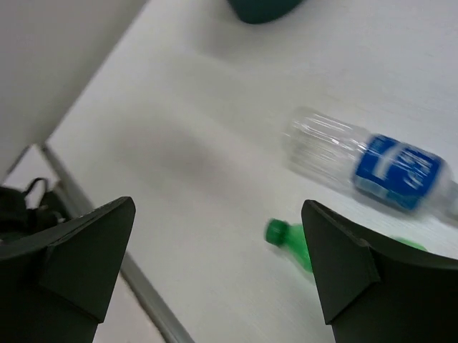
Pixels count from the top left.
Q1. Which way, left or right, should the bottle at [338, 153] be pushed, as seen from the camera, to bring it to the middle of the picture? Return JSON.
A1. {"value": "left"}

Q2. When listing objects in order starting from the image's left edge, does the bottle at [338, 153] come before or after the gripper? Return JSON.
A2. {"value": "after"}

